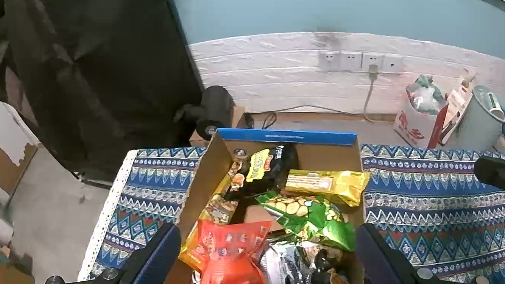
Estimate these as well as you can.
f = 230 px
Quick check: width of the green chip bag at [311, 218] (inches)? 2.4 inches
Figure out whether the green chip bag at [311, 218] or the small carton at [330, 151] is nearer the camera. the green chip bag
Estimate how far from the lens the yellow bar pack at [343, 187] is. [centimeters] 27.1 centimeters
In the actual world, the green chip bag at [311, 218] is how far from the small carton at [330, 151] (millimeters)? 129 millimeters
